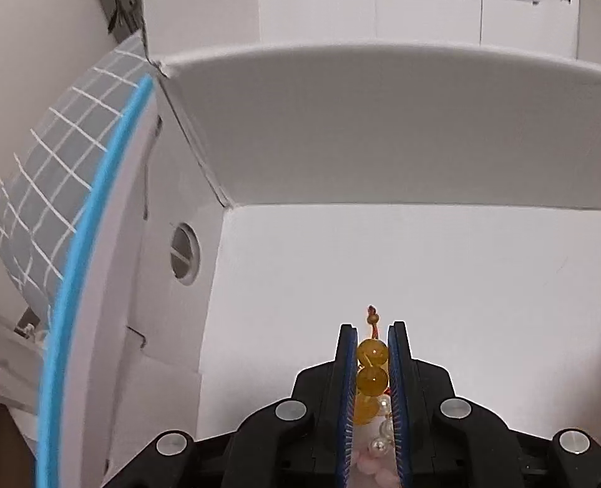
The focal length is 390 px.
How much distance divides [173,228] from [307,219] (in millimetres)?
89

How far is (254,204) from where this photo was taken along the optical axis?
25.8 cm

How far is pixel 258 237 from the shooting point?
0.248m

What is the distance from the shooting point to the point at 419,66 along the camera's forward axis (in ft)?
0.495

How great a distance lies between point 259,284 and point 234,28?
200mm

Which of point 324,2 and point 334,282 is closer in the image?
point 334,282

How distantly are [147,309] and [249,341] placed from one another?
71mm

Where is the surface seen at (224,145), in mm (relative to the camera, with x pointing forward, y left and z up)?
(209, 44, 55)

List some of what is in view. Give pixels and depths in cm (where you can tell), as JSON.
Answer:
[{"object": "white box", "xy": [435, 131], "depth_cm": 18.4}, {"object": "amber bracelet", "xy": [371, 367]}]

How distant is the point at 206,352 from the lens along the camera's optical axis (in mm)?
218

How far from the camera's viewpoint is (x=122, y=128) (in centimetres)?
14.4

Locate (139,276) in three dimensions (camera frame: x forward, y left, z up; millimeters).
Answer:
(159, 72, -14)

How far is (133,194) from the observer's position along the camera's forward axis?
0.495 ft

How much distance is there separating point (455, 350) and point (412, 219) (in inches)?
3.44

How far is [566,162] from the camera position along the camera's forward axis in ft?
0.606

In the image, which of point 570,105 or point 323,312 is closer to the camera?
point 570,105

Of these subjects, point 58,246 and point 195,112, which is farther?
point 58,246

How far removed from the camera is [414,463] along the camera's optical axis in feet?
0.207
